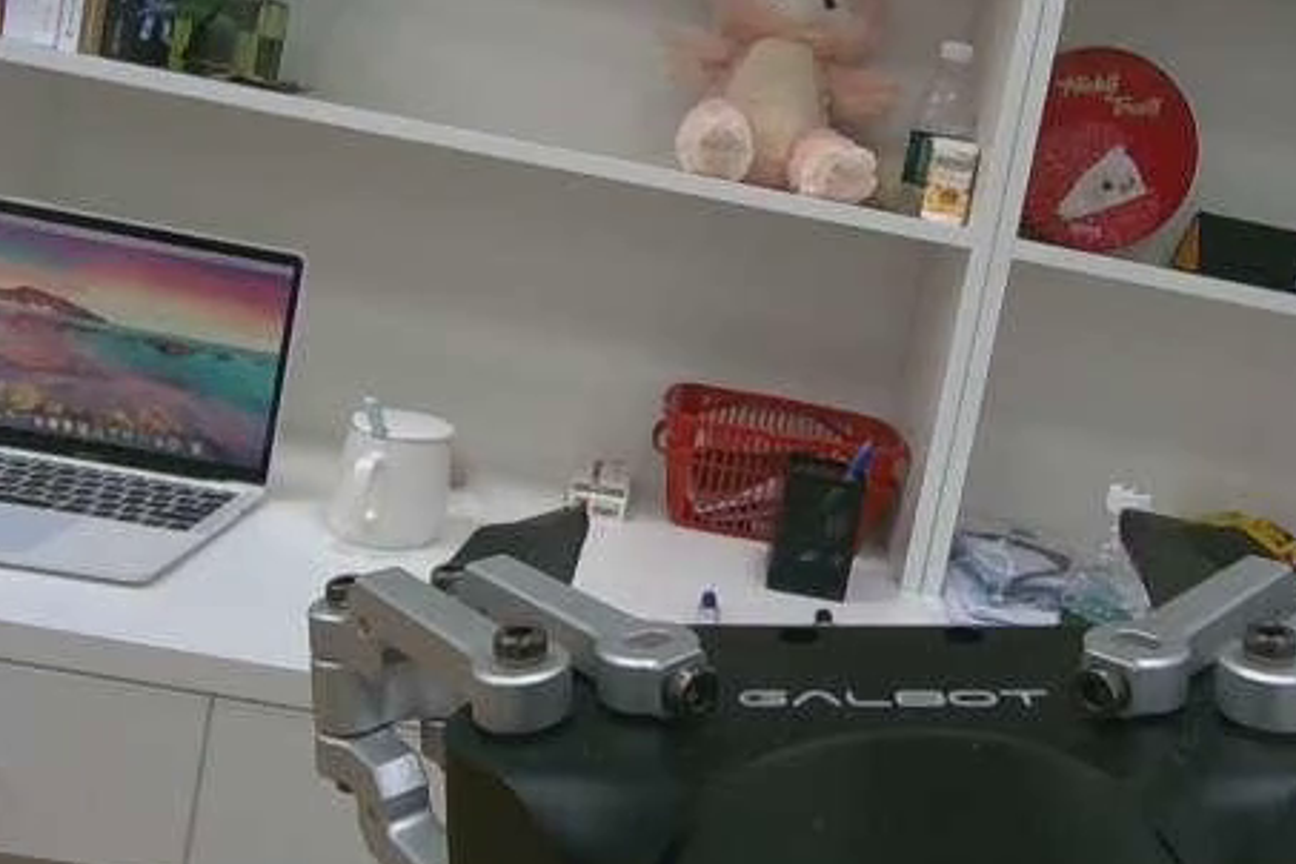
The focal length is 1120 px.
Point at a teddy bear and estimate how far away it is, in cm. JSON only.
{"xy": [791, 41], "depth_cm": 113.2}
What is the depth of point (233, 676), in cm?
68.2
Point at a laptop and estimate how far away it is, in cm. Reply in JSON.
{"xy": [98, 364], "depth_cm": 93.1}
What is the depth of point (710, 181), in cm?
100.7
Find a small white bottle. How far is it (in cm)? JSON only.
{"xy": [942, 141], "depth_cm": 106.4}
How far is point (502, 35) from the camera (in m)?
1.222
